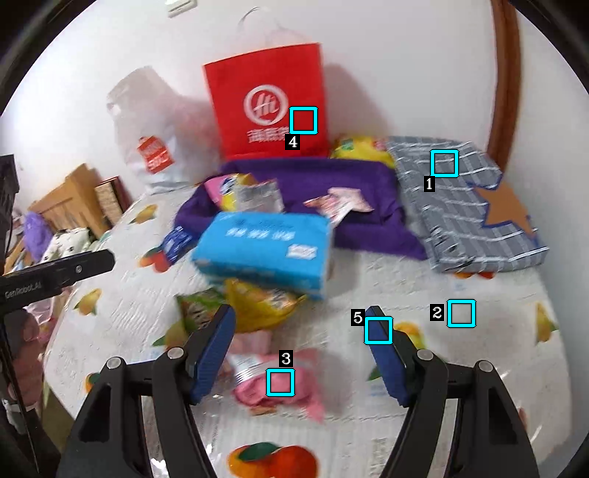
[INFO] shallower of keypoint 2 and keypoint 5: Keypoint 5.
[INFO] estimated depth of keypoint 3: 14.1cm.
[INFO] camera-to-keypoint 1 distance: 37.9cm.
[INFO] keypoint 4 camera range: 38.2cm.
